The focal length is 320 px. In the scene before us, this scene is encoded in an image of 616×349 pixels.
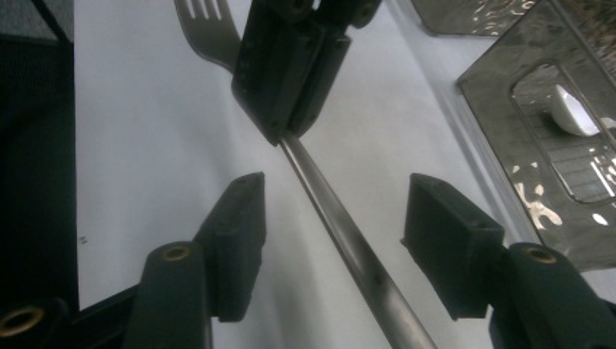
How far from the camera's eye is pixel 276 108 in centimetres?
9.7

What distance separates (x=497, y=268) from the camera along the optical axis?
0.066 metres

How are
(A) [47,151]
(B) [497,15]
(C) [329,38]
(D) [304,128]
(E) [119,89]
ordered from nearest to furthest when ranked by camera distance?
(C) [329,38], (D) [304,128], (A) [47,151], (E) [119,89], (B) [497,15]

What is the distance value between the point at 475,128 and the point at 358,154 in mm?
103

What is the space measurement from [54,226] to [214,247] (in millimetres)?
98

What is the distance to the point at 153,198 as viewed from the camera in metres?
0.137

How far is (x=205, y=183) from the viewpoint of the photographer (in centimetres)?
14.7

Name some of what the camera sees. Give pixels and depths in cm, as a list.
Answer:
- tines (205, 28): 12.8 cm

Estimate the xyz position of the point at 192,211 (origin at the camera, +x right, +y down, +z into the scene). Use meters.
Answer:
(-0.051, 0.016, 0.140)

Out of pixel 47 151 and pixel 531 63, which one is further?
pixel 531 63

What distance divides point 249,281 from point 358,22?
0.259 ft

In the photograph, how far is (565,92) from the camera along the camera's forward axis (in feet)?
0.758

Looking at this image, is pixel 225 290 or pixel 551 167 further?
pixel 551 167

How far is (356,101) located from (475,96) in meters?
0.092

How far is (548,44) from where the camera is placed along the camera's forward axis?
17.7 centimetres

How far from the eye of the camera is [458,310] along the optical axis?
2.82 inches

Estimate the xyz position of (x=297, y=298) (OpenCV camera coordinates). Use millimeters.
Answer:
(-5, 55, 139)

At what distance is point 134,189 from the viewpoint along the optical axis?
136mm
